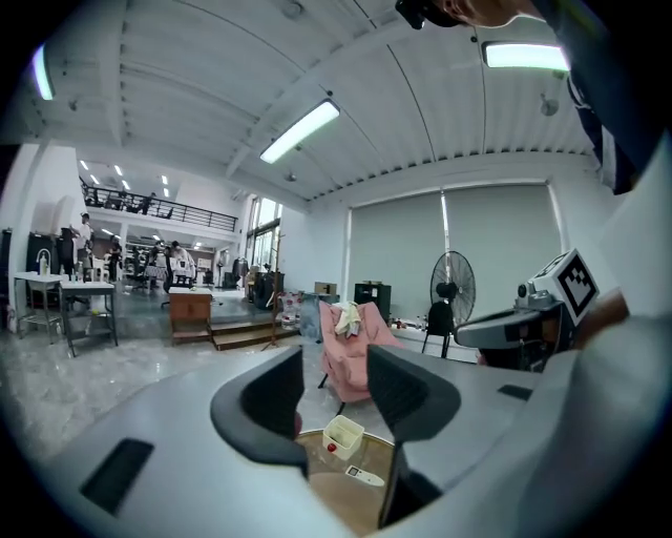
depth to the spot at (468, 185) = 1.83m
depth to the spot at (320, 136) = 1.74m
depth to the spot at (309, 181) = 2.86m
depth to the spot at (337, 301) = 2.94m
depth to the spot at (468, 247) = 1.93m
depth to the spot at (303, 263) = 3.74m
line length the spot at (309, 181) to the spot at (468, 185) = 2.78m
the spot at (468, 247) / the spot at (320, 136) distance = 2.61m
